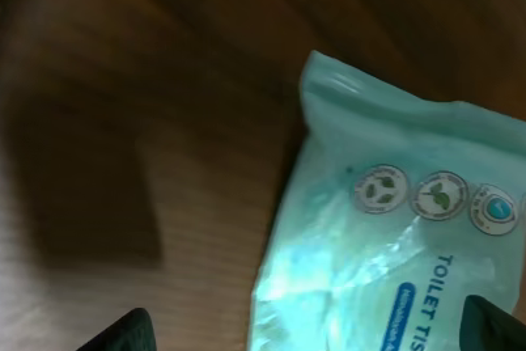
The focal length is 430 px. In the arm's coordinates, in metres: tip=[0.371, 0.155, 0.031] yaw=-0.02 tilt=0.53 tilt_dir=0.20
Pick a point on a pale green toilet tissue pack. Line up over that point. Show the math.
Pale green toilet tissue pack: pixel (407, 279)
Where the gripper would land: (232, 264)
Error right in the picture ≈ 0.041 m
Error up in the picture ≈ -0.001 m
Picture right, in the arm's axes = (cos(yaw), sin(yaw)) = (cos(-0.02), sin(-0.02)) = (1.000, -0.020)
Picture up, in the arm's axes = (-sin(yaw), cos(yaw)) = (0.020, 1.000)
Move = error right × picture right + error up × picture up = 0.041 × (1.000, -0.020) + (-0.001) × (0.020, 1.000) = (0.041, -0.002) m
Goal = tip + move = (0.371, 0.155) + (0.041, -0.002) = (0.412, 0.153) m
Distance to move = √(0.041² + (-0.002)²) = 0.041 m
Lined up to begin with (within 0.02 m)? 0.041 ≥ 0.02, so no
